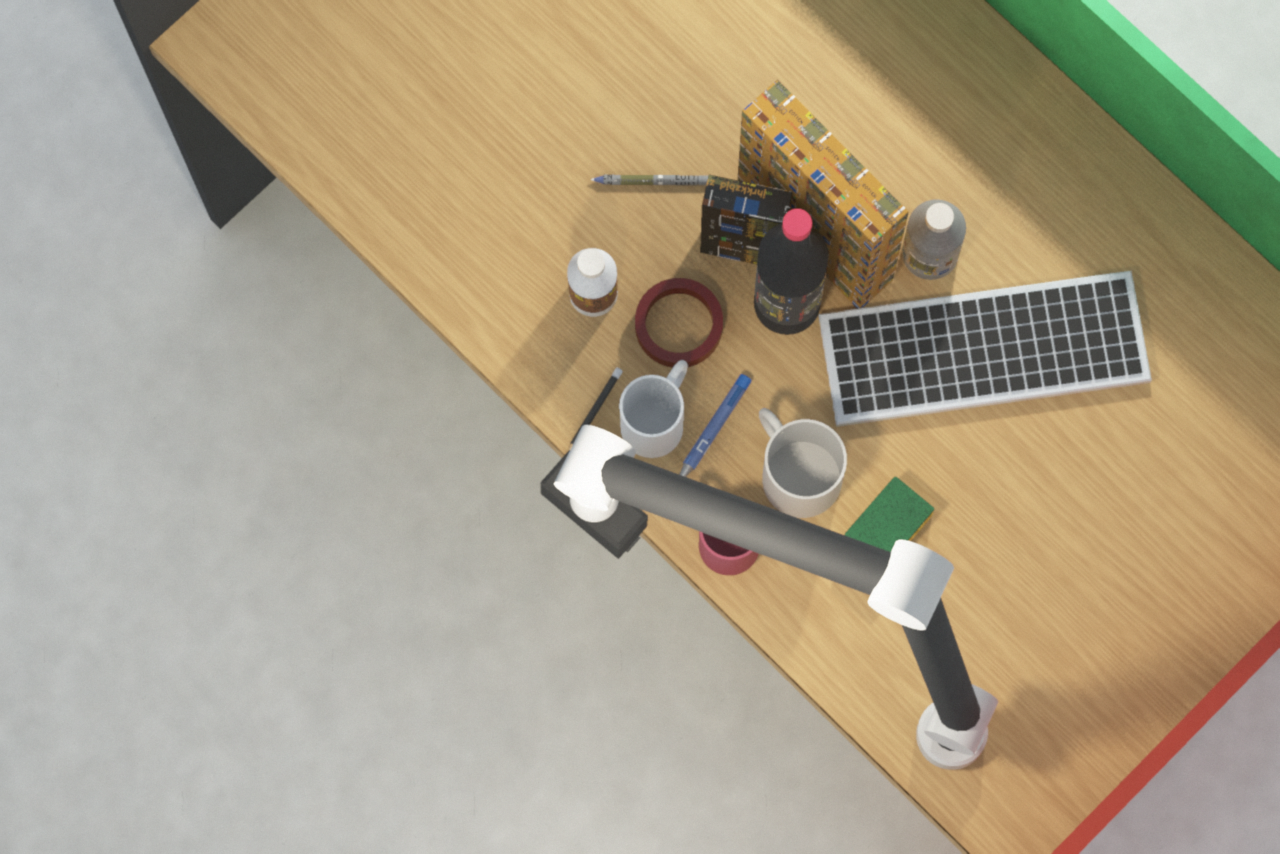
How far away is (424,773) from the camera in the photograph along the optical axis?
14.089 ft

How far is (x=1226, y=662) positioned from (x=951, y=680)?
50.1 cm

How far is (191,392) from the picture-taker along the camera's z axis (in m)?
4.421

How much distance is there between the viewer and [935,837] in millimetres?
4269

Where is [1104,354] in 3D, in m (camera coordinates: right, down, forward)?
(0.522, -0.082, 3.696)

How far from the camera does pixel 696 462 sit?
144.64 inches

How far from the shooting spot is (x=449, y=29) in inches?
150.16

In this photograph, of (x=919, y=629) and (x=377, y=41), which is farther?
(x=377, y=41)

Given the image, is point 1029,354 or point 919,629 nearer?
point 919,629

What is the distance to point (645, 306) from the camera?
12.161 ft

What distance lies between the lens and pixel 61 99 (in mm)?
4523

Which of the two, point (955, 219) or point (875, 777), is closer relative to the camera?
point (955, 219)

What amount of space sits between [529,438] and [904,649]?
0.915m

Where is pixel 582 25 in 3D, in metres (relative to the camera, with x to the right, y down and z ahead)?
(-0.067, -0.466, 3.814)

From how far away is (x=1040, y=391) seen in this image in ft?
12.105

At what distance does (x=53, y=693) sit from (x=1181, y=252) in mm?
1601

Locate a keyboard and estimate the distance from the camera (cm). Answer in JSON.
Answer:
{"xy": [984, 348], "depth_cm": 370.2}

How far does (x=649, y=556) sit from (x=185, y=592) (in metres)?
0.616
